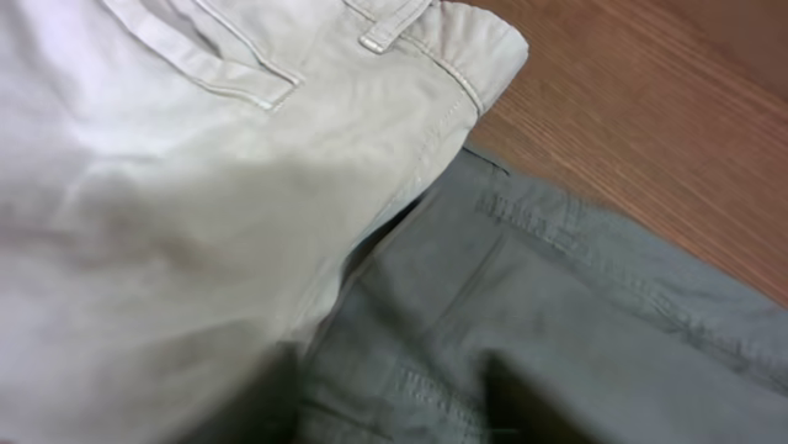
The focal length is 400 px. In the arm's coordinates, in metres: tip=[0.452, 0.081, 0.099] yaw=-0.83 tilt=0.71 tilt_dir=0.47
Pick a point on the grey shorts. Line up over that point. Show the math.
Grey shorts: at (512, 271)
Going straight down, the gripper lands at: (341, 337)
Offset right in the image ≈ 0.096 m
Offset up in the image ≈ 0.037 m
Image right, in the arm's axes = (cos(yaw), sin(yaw)) = (cos(-0.83), sin(-0.83)) = (0.675, -0.738)
Image up, in the arm's axes = (-sin(yaw), cos(yaw)) = (0.738, 0.675)
Move = offset right × image right + offset up × image up = 0.096 × (0.675, -0.738) + 0.037 × (0.738, 0.675) = (0.092, -0.046) m
Target = tip + move = (0.452, 0.081) + (0.092, -0.046) = (0.544, 0.035) m
Length of the move = √(0.092² + (-0.046)²) = 0.103 m
Lined up already (within 0.02 m)? 0.103 ≥ 0.02, so no
